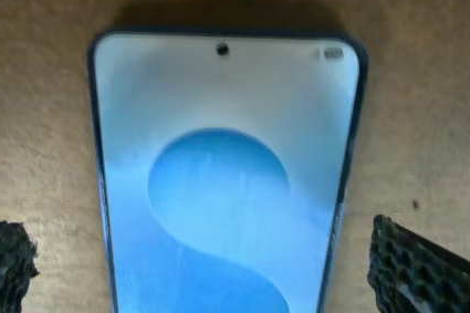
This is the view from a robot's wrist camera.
where's the phone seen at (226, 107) from the tool tip, lateral vertical and depth
Give it in centimetres. No need to be exact. right by 1 cm, up by 3 cm and forward by 2 cm
